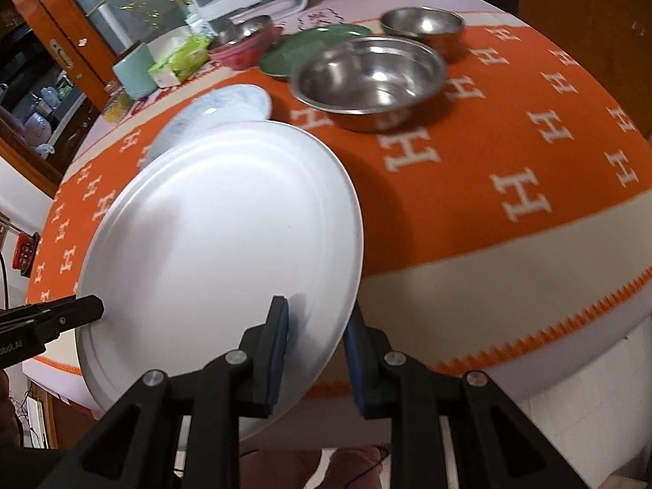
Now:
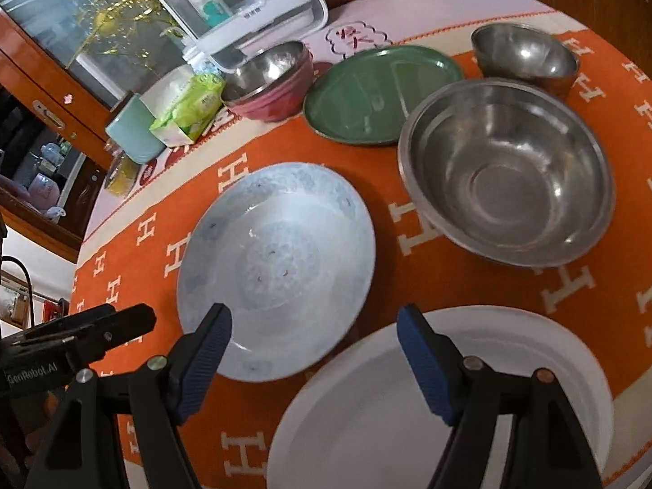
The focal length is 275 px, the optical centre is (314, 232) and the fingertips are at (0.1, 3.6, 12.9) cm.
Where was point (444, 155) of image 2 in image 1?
[329, 80]
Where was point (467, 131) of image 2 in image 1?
[350, 68]
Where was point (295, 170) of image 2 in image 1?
[238, 90]
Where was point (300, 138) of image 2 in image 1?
[253, 78]
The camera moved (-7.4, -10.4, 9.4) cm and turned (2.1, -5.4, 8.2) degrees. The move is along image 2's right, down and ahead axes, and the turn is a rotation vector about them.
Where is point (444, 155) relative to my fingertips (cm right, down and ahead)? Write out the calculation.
In image 1: (329, 80)
Lens distortion: too large to triangulate
Estimated depth ≈ 17.8 cm
Right of the camera ≈ 9.5 cm
Down from the camera ≈ -5.6 cm
Offset = (right, down, depth) − fingertips = (9.5, -5.6, 17.8) − (0.1, 3.6, 12.9) = (9.4, -9.2, 4.9) cm
Would closing now pinch that exact spot? no
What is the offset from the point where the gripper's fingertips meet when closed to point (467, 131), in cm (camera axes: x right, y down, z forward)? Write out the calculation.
In image 1: (350, 68)
Lens distortion: too large to triangulate
Estimated depth ≈ 17.7 cm
Right of the camera ≈ 11.8 cm
Down from the camera ≈ -7.8 cm
Offset = (right, down, depth) − fingertips = (11.8, -7.8, 17.7) − (0.1, 3.6, 12.9) = (11.7, -11.4, 4.8) cm
Would closing now pinch that exact spot? no
